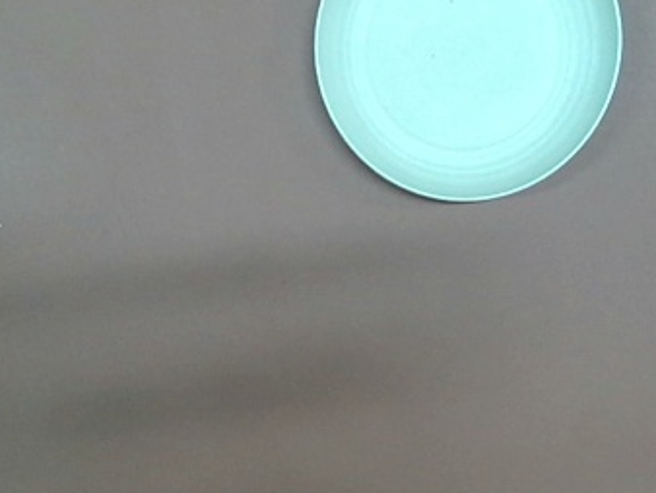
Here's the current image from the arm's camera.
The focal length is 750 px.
What's the camera's distance to the spot at (x=394, y=307) in cm?
=> around 60.3 cm
Camera distance of the spot at (x=457, y=140) in cm?
=> around 57.4 cm
Estimate depth: the spot at (x=195, y=82). In cm, please.
=> around 59.4 cm
Work out how far the spot at (x=394, y=307) is from the spot at (x=439, y=459). In cm, please.
=> around 13.5 cm
How far does the camera sit from the spot at (x=398, y=257) in cm?
=> around 59.7 cm
What is the distance between the spot at (x=408, y=140) and the spot at (x=398, y=257), measured point to point in cm?
=> around 9.2 cm
